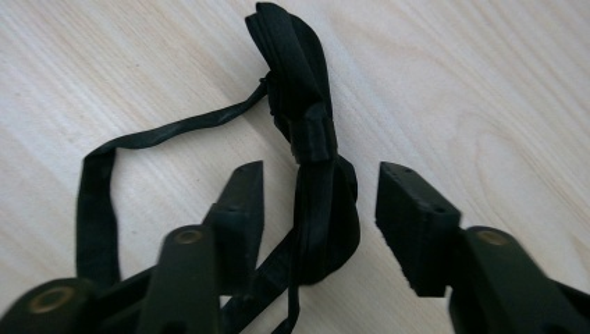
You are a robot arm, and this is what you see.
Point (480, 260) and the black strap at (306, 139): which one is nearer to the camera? Point (480, 260)
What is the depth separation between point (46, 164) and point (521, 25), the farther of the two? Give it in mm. ~24 millimetres
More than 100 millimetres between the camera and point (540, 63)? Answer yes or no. Yes
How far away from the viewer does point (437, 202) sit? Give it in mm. ~75 millimetres
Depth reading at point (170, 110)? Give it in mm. ~130 millimetres
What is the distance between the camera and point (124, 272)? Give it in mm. ~126 millimetres
